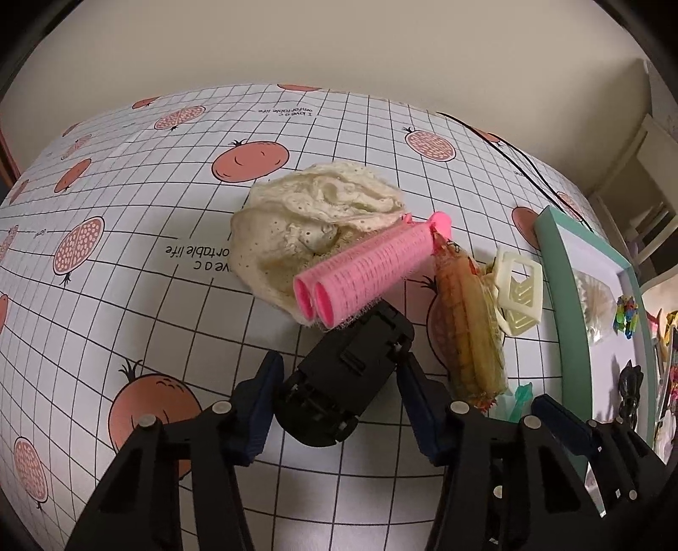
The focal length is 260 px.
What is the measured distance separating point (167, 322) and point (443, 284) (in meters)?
0.155

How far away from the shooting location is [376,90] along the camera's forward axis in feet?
1.048

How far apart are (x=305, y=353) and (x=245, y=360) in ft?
0.104

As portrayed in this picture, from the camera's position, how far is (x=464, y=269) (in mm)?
118

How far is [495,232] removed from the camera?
0.648ft

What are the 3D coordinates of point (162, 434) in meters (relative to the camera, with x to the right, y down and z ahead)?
(-0.057, 0.046, 0.061)

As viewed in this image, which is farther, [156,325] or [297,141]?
[297,141]

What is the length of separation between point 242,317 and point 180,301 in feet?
0.138

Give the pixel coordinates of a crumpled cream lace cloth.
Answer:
(314, 220)

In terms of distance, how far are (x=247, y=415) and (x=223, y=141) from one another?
25.1cm

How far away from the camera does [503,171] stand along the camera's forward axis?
0.259m

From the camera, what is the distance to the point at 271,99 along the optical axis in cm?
26.4

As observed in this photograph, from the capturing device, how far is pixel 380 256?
10.7 cm

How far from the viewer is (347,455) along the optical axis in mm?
110

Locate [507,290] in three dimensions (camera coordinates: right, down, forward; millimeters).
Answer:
(108, -1, 140)

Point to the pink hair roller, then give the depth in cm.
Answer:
(365, 271), 10.0 cm

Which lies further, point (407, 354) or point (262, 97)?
point (262, 97)

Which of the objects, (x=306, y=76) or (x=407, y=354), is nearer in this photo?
(x=407, y=354)

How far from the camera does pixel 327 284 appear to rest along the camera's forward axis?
0.299ft
